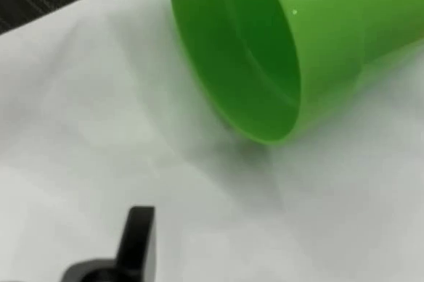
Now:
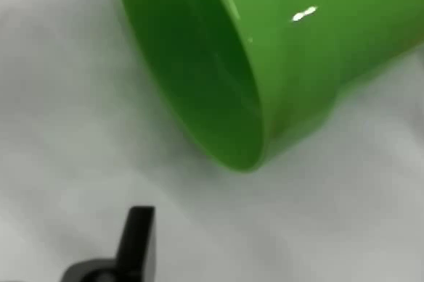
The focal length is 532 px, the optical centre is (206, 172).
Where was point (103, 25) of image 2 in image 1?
[156, 37]
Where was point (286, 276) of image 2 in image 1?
[330, 263]
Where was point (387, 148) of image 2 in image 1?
[418, 143]
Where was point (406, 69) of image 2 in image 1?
out of view
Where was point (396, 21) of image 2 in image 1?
out of view
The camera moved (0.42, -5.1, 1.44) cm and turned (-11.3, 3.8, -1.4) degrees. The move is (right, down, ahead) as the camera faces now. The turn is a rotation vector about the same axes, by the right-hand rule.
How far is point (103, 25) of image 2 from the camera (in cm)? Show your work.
In image 1: (156, 37)
Lens distortion: small
With the camera's turn undone = (156, 37) rotated by (11.3, -3.8, 1.4) degrees = (120, -86)
Disparity in y = -86 - 25 = -111 px
Pixels from centre = -86 - 172 = -258 px
Depth = (focal length · move down - pixels from centre · move ahead) / disparity = (532 · (-5.1) - (-258) · 1.44) / (-111) = (-2713.2 - (-371.52)) / (-111) = -2341.68 / (-111) = 21.1 cm
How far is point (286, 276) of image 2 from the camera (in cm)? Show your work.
In image 1: (330, 263)
Lens distortion: small
With the camera's turn undone = (330, 263) rotated by (11.3, -3.8, 1.4) degrees = (291, 159)
Disparity in y = 159 - 276 = -117 px
Pixels from centre = 159 - 172 = -13 px
Depth = (focal length · move down - pixels from centre · move ahead) / disparity = (532 · (-5.1) - (-13) · 1.44) / (-117) = (-2713.2 - (-18.72)) / (-117) = -2694.48 / (-117) = 23.0 cm
